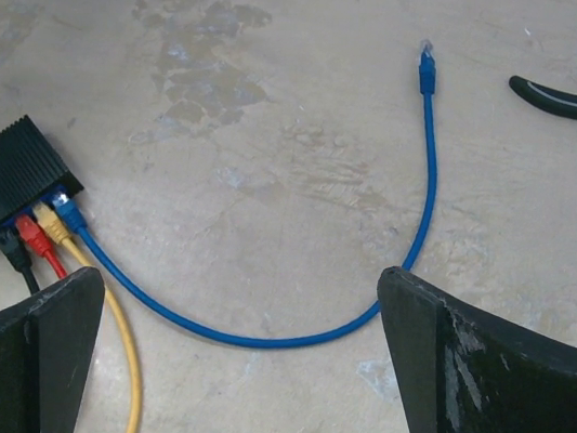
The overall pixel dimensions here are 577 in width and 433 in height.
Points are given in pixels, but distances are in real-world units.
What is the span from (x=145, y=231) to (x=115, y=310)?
0.200ft

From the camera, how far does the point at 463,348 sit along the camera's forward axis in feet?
0.315

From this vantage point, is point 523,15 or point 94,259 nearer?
point 94,259

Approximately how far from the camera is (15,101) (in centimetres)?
37.5

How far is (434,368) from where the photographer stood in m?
0.109

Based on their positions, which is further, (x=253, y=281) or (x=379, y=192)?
(x=379, y=192)

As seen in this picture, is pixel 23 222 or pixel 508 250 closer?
pixel 23 222

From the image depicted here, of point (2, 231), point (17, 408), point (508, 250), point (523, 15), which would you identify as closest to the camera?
point (17, 408)

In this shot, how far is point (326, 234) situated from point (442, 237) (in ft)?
0.264

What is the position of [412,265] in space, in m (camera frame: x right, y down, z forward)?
(0.084, 0.034, 0.329)

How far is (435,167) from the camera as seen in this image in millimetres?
357

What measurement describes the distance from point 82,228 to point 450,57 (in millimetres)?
323

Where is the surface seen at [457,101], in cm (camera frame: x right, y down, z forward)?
(13.3, -9.1, 38.7)

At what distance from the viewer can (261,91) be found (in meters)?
0.385

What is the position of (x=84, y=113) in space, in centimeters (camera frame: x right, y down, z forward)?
(-16.6, -8.4, 37.1)

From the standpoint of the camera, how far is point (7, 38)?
402 millimetres

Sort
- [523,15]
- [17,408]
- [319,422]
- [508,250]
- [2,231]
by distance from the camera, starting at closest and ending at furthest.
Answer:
1. [17,408]
2. [319,422]
3. [2,231]
4. [508,250]
5. [523,15]

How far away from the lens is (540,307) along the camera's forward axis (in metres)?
0.320

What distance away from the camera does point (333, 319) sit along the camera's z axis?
0.311m

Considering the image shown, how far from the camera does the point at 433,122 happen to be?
378 millimetres

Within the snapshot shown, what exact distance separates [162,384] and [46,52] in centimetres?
30.4

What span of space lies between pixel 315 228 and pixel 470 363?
245 millimetres

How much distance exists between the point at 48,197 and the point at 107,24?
18.4 cm
